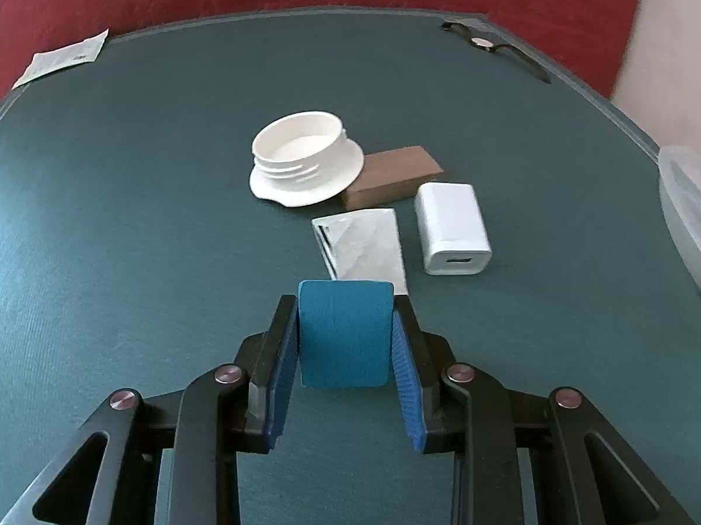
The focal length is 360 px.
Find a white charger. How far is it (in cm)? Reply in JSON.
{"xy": [455, 242], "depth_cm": 15.5}
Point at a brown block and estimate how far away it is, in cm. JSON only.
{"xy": [390, 176], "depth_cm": 19.4}
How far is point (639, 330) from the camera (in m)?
0.143
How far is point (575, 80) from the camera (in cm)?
38.9
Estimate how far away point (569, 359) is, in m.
0.135
